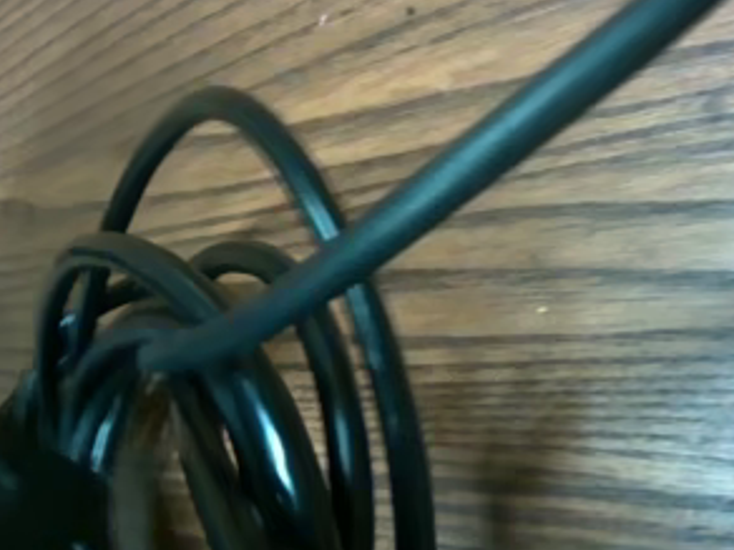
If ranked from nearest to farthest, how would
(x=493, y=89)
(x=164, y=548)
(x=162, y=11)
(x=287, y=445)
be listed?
1. (x=287, y=445)
2. (x=493, y=89)
3. (x=164, y=548)
4. (x=162, y=11)

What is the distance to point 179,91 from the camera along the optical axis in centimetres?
18.7

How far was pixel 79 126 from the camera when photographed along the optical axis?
0.211 m

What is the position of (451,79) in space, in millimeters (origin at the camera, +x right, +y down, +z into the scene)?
(14, -33, 141)

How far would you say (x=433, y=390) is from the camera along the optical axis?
0.427ft

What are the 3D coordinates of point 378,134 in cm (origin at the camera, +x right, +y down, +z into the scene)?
(0.2, -2.5, 14.9)

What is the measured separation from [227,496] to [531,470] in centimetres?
4.8

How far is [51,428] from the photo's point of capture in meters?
0.150

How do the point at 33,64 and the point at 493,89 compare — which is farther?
the point at 33,64

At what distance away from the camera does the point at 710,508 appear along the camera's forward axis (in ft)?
0.334

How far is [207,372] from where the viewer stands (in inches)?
3.84

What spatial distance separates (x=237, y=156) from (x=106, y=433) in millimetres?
62

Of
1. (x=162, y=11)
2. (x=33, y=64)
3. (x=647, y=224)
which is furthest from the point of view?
(x=33, y=64)

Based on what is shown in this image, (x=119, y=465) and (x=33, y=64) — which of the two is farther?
(x=33, y=64)

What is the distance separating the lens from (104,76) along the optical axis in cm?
20.8

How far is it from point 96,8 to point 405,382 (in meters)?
0.161

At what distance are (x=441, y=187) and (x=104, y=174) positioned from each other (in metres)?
0.139

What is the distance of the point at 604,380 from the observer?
0.114 metres

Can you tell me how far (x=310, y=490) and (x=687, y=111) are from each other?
0.073 m

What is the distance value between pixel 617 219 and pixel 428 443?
44mm

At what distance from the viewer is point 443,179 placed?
8.0cm

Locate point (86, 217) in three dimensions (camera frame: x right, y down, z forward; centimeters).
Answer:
(-6.9, -1.4, 20.0)

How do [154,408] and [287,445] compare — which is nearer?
[287,445]
